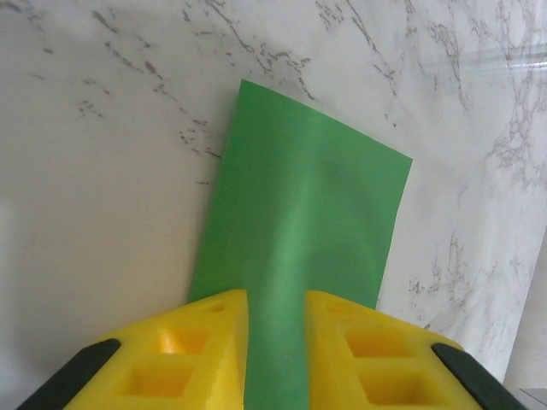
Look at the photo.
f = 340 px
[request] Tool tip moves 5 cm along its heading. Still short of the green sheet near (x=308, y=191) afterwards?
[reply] No.
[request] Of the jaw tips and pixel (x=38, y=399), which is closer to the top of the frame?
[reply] The jaw tips.
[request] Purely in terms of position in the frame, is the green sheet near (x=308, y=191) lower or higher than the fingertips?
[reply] Higher.
